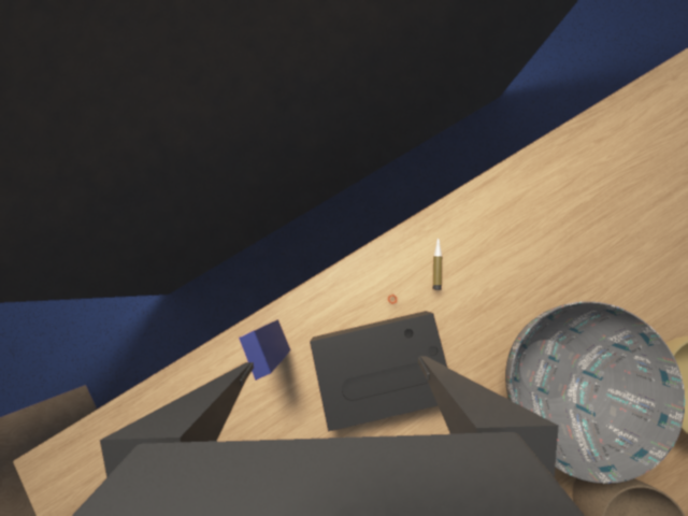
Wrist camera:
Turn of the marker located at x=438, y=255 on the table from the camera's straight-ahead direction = 7 degrees
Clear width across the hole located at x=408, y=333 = 1.5 cm
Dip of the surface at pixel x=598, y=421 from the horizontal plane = 45 degrees
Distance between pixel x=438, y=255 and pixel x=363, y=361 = 22.6 cm
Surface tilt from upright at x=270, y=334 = 0 degrees
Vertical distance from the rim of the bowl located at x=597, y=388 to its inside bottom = 8.8 cm
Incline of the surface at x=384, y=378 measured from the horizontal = 0 degrees
